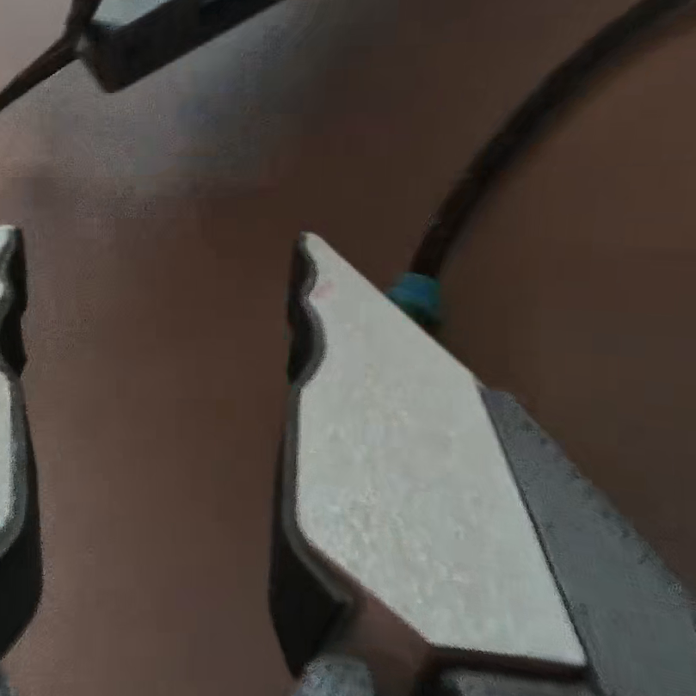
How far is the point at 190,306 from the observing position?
0.630 feet

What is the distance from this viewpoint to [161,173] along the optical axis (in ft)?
0.69

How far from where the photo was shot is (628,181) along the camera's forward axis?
0.18 metres

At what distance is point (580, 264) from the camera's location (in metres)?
0.18

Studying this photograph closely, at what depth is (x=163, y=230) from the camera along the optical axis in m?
0.20

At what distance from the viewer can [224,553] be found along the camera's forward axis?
0.555ft

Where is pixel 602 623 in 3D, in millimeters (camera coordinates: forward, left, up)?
(75, -21, -25)

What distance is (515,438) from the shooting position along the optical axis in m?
0.09

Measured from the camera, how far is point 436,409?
95mm

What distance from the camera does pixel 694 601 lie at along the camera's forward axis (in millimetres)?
153
